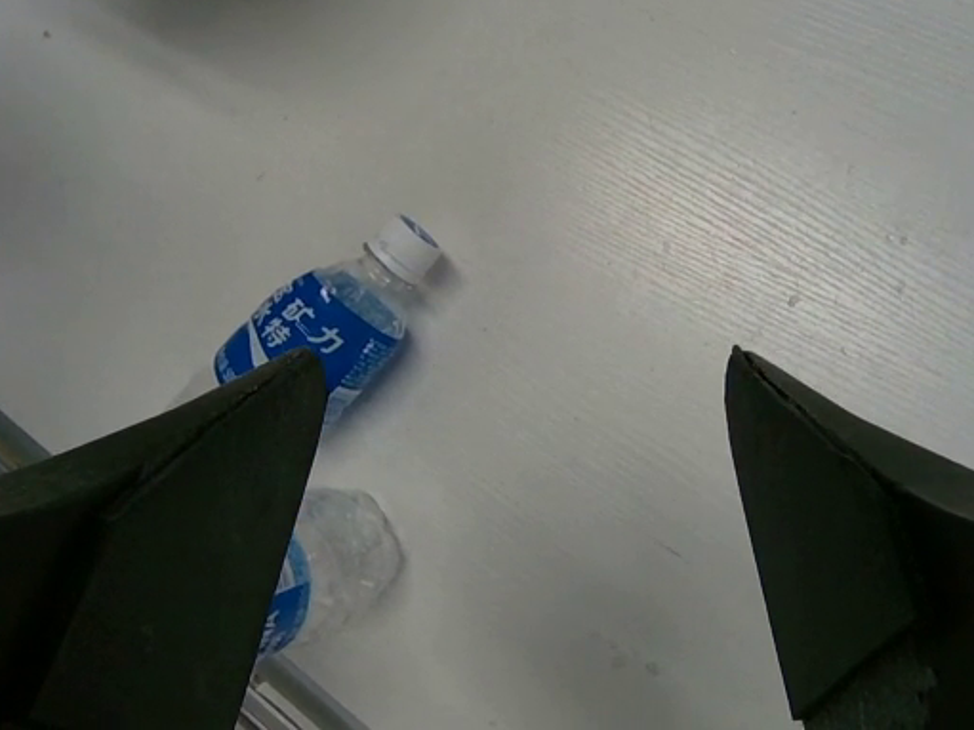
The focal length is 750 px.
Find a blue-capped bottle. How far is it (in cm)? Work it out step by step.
Location: (340, 311)
Endpoints: (293, 280), (385, 363)
Size in pixels = √((385 - 293)² + (363 - 280)²) = 124 px
Real size ≈ 5.8 cm
Depth = focal length · real size / size in pixels = 750 · 5.8 / 124 = 35.1 cm
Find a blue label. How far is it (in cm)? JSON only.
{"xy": [290, 607], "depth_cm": 27.9}
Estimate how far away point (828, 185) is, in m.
0.352
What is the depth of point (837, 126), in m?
0.355
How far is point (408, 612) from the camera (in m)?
0.369
